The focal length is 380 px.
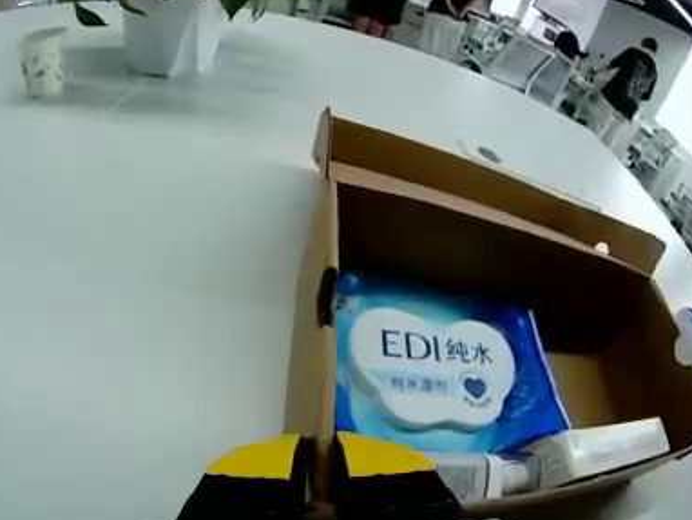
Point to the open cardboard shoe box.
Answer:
[312,312]

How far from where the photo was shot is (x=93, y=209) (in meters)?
0.25

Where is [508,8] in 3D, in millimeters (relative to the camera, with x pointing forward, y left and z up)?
(3104, -1749, 2628)

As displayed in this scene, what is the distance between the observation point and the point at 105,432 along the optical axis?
0.15 m

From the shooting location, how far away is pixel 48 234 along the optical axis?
0.22 m

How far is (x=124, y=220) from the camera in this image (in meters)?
0.25

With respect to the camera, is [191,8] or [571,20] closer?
[191,8]

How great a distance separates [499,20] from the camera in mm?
3133

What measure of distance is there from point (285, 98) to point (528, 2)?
3947 millimetres

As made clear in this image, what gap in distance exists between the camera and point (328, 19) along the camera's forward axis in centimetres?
271.7

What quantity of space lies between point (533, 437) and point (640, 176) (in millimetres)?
4963

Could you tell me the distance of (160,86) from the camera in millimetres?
414

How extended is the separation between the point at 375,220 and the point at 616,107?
12.646 ft

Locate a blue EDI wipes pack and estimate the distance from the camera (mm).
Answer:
(439,361), 210 mm

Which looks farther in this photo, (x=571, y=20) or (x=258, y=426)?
(x=571, y=20)

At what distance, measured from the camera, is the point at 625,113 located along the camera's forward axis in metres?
2.70

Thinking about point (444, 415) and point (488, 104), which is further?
point (488, 104)

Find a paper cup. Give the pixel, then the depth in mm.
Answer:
(42, 60), 302 mm

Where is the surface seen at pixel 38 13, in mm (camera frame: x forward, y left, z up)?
(625, 835, 698)

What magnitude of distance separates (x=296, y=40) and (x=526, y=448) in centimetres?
78.0

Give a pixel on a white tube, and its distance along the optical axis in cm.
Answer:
(566, 455), 15.2 cm
